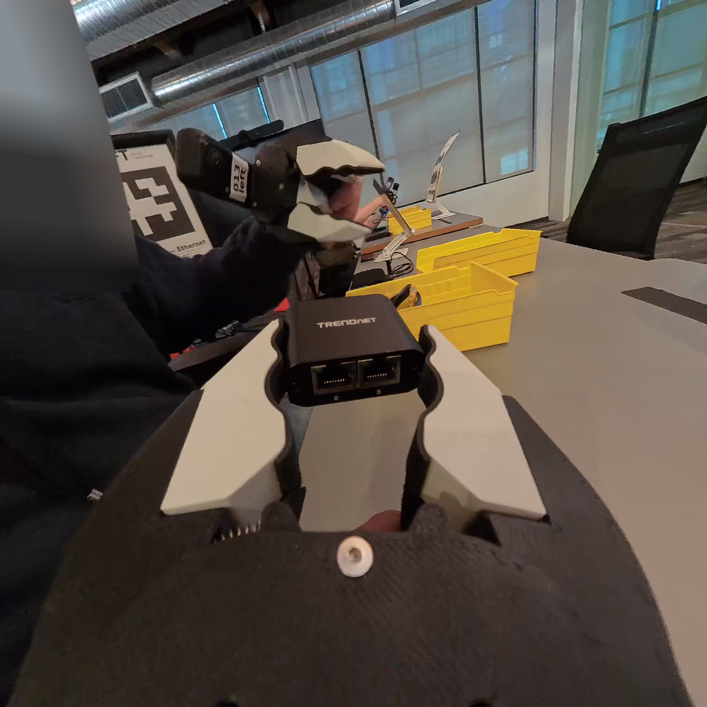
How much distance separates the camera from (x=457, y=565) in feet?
0.160

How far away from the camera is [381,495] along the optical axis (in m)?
0.302

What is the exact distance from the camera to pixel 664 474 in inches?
9.94

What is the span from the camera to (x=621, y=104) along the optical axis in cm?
398.6

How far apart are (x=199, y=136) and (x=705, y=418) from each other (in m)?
0.528

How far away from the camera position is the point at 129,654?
0.040 m

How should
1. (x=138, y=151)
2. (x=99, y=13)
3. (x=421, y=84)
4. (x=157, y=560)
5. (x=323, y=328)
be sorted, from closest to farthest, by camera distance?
(x=157, y=560) → (x=323, y=328) → (x=138, y=151) → (x=99, y=13) → (x=421, y=84)

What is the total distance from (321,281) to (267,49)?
10.682ft

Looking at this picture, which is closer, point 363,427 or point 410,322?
point 363,427

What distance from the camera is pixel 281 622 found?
43 mm

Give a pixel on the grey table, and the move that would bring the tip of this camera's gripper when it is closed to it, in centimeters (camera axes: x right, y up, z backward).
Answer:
(574, 420), offset (24.2, -8.8, -17.2)

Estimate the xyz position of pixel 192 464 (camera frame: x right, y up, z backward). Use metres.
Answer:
(-0.037, -0.026, -0.069)

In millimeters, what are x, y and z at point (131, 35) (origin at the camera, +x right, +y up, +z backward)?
(-2002, 2867, -2672)

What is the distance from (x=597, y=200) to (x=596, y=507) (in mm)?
1627

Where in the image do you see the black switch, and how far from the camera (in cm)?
(349, 344), 11.5 cm

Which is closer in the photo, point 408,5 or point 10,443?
point 10,443

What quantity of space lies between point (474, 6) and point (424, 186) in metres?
2.010

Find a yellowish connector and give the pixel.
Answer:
(411, 297)

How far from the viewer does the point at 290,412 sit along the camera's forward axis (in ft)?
1.646

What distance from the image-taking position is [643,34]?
3.670 meters
